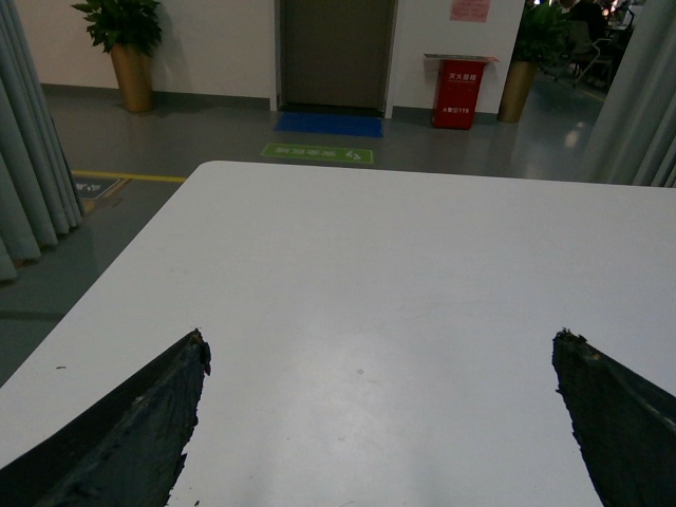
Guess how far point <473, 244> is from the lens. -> 20.1 inches.
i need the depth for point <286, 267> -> 17.6 inches.
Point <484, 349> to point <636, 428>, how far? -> 11.2 inches.
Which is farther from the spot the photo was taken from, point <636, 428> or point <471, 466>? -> Point <471, 466>.
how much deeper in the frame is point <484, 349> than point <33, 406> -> 2.6 inches.
